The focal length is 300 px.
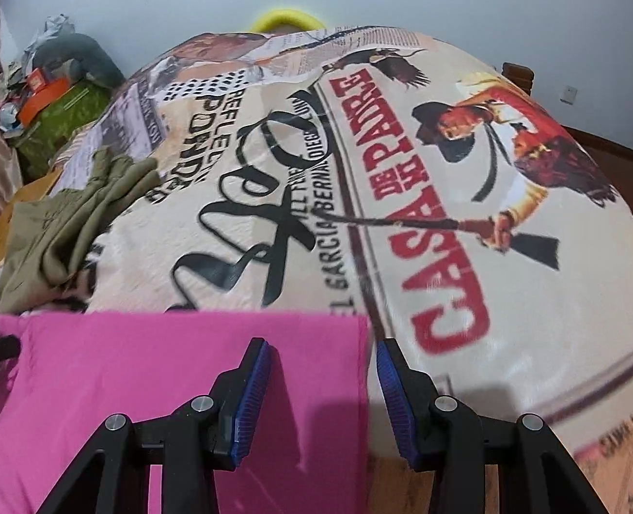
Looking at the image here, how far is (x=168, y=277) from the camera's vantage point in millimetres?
157

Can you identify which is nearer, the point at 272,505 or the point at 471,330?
the point at 272,505

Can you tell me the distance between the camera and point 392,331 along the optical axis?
136mm

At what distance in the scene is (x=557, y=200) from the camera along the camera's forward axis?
12.7 centimetres

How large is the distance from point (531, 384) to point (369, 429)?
0.251 feet

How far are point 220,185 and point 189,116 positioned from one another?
0.562ft

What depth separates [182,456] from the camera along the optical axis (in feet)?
0.179

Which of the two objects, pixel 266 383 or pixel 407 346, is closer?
pixel 266 383

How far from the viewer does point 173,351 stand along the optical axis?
12.9cm

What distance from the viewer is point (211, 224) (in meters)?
0.178

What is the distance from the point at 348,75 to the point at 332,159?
0.345ft

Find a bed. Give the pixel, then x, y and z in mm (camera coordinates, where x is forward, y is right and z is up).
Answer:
[499,225], at (141, 99, 19)

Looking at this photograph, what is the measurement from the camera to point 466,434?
0.195 ft

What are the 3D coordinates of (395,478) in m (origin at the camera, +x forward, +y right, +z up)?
(0.099, 0.034, -0.095)

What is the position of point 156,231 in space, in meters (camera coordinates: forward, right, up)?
(0.185, -0.109, 0.019)

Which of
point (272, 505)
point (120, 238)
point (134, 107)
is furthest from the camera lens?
point (134, 107)

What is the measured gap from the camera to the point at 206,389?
4.61 inches

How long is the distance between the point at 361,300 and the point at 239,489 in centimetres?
10.6
